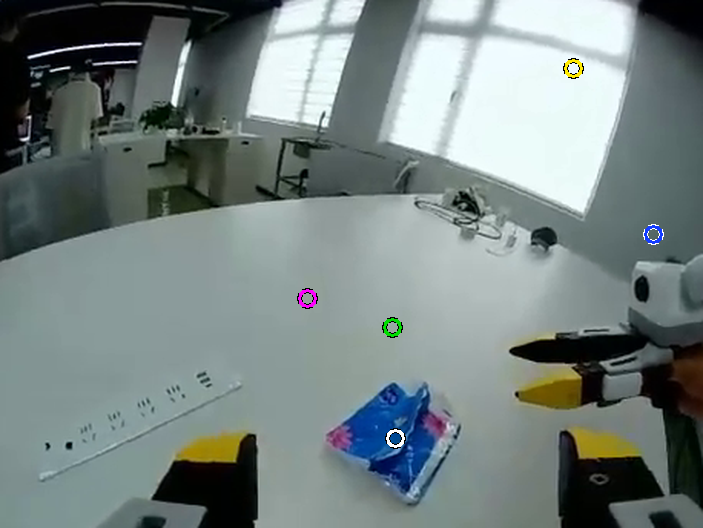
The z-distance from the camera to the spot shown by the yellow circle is 1.48 m.
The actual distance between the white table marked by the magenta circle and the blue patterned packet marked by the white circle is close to 0.30 m.
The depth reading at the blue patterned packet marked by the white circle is 0.29 m.
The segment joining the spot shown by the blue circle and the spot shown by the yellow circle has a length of 1.21 m.
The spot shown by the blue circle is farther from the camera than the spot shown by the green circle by 0.80 m.
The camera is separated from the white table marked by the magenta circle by 0.54 m.
